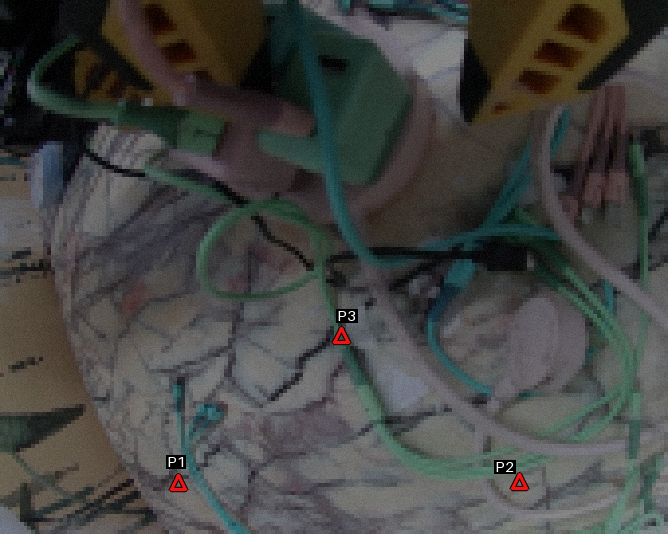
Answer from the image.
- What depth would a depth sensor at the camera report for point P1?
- ~12 inches
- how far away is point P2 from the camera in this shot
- ~6 inches
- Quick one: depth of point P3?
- ~7 inches
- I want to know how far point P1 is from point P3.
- ~12 inches
